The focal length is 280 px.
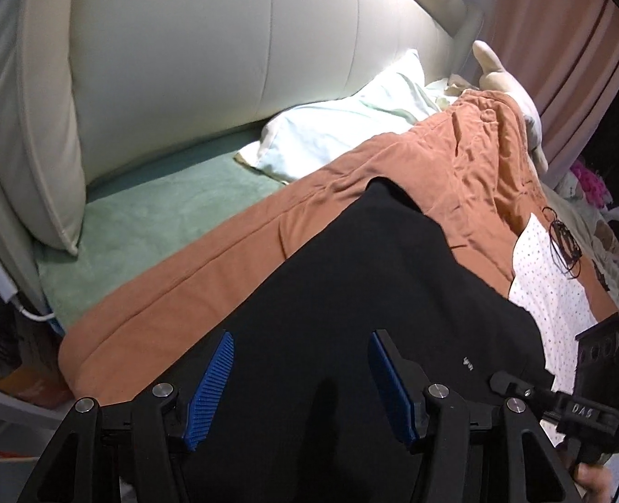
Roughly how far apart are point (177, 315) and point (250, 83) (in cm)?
28.3

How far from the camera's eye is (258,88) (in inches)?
12.60

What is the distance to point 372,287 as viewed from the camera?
19.4 centimetres

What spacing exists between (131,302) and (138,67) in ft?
0.707

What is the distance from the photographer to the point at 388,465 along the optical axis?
120 millimetres

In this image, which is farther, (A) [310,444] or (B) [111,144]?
(B) [111,144]

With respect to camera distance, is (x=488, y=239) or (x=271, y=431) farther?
(x=488, y=239)

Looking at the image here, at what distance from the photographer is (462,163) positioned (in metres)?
0.580

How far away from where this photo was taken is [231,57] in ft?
0.839

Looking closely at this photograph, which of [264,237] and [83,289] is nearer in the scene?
[83,289]

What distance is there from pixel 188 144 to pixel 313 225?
198 millimetres

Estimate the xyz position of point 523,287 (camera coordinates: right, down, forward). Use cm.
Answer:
(42.1, 6.7, 43.2)

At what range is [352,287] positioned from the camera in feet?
0.618

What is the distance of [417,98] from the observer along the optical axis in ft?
1.907

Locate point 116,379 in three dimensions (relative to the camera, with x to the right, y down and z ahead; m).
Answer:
(-0.142, 0.094, 0.156)

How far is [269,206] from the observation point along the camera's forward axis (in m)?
0.319

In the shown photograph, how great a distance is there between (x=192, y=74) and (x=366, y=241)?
0.246 m
